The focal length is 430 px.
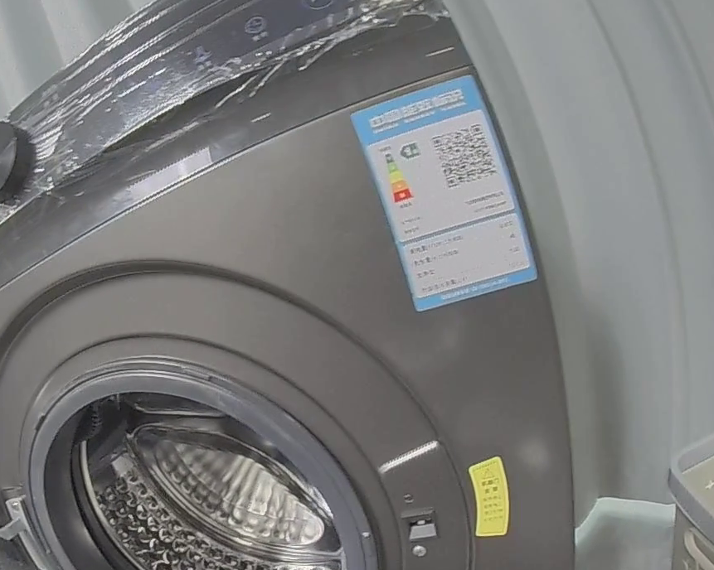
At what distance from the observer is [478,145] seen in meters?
0.234

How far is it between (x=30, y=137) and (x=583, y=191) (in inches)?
32.86

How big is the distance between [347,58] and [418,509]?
26.9 cm

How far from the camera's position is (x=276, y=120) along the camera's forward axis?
0.776 feet

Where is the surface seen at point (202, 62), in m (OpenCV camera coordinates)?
(-0.078, -0.130, 0.230)

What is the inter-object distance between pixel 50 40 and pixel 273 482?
101.9 cm

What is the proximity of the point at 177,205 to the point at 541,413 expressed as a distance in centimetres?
24.3

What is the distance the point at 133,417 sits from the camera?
0.596 metres

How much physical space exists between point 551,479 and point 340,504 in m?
0.134

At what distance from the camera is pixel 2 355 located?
0.910 ft

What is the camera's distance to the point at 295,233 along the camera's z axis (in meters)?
0.243

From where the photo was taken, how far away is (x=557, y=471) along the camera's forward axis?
0.245m

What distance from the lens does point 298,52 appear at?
0.738 ft

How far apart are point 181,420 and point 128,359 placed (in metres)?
0.361

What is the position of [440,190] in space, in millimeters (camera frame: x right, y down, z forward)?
(44, -49, 237)

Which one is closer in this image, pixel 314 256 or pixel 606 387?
pixel 314 256

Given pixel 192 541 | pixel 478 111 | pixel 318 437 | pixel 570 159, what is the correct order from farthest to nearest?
pixel 570 159
pixel 192 541
pixel 318 437
pixel 478 111

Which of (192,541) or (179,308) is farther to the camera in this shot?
(192,541)

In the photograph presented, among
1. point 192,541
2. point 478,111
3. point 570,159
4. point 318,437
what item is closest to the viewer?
point 478,111

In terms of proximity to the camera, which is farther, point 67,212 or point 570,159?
point 570,159

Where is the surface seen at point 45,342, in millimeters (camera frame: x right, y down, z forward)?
(-238, 35, 275)

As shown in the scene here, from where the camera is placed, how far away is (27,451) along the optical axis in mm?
282

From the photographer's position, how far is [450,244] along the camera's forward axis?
239mm
